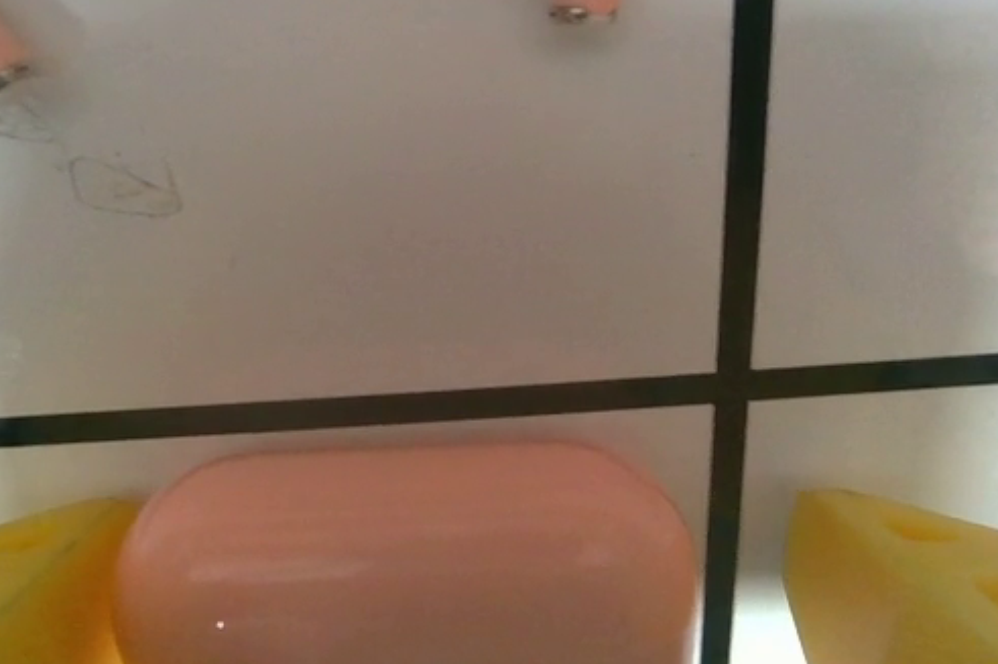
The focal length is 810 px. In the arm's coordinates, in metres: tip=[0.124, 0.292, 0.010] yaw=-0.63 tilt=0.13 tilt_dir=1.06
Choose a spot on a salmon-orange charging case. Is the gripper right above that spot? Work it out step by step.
Salmon-orange charging case: pixel (407, 587)
Going straight down, the gripper lands at: (464, 535)
Error right in the picture ≈ -0.006 m
Error up in the picture ≈ 0.006 m (measured parallel to the ground, though from here the point appears below the landing spot)
Picture right, in the arm's axes = (cos(yaw), sin(yaw)) = (cos(-0.63), sin(-0.63)) = (0.808, -0.589)
Picture up, in the arm's axes = (-sin(yaw), cos(yaw)) = (0.589, 0.808)
Move = error right × picture right + error up × picture up = -0.006 × (0.808, -0.589) + 0.006 × (0.589, 0.808) = (-0.001, 0.008) m
New position = tip + move = (0.124, 0.292) + (-0.001, 0.008) = (0.123, 0.300) m
Distance to move = √((-0.001)² + 0.008²) = 0.008 m
Lined up (within 0.02 m)? 0.008 < 0.02, so yes
